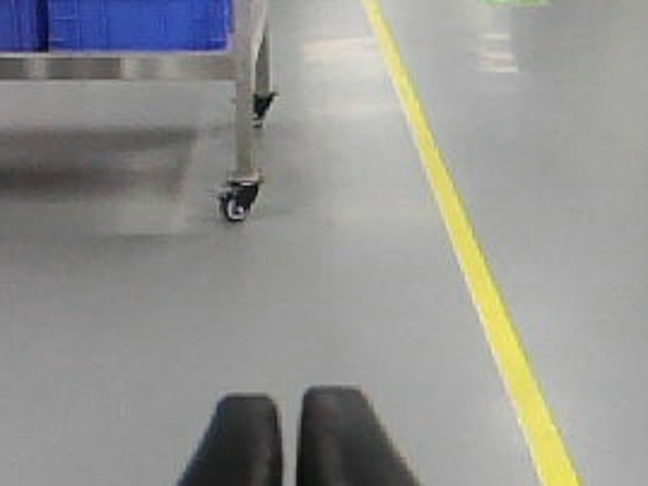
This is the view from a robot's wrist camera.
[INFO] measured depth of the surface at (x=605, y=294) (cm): 236
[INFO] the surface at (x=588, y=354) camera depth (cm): 214
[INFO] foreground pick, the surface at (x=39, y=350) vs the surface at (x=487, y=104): surface at (x=39, y=350)
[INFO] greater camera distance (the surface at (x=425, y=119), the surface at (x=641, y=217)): surface at (x=425, y=119)
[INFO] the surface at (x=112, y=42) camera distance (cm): 264
